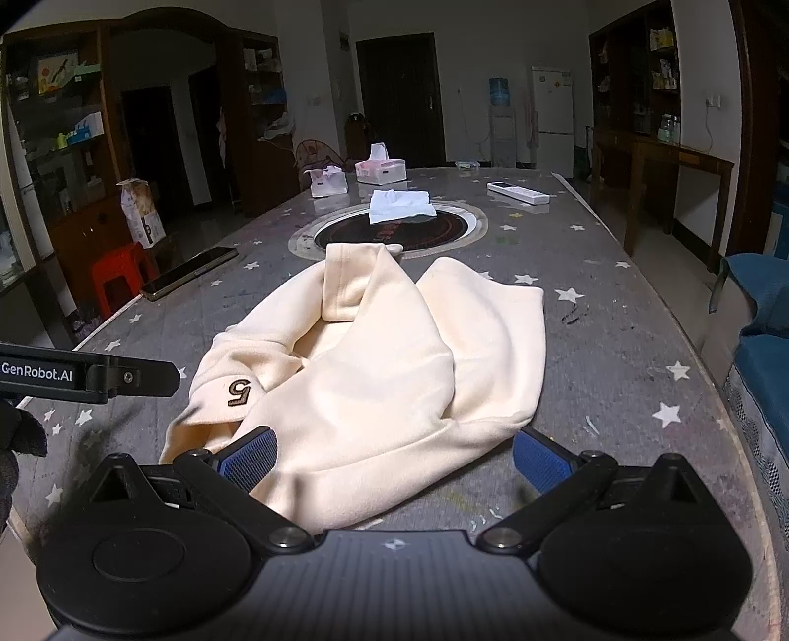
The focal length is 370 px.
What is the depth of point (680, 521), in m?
0.05
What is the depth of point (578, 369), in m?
0.24
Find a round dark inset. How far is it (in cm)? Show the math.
Pixel: (445, 228)
Endpoints: (315, 236), (468, 226)
Span in the image = √((468 − 315)² + (236 − 226)²) = 153 px
Real span ≈ 23.6 cm
Distance = focal length × real span ÷ span in the image = 370 × 23.6 ÷ 153 = 57.1 cm
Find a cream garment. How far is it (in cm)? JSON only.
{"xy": [382, 381], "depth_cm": 21.6}
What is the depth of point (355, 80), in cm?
391.3
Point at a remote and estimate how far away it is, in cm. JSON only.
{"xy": [521, 194], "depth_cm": 61.3}
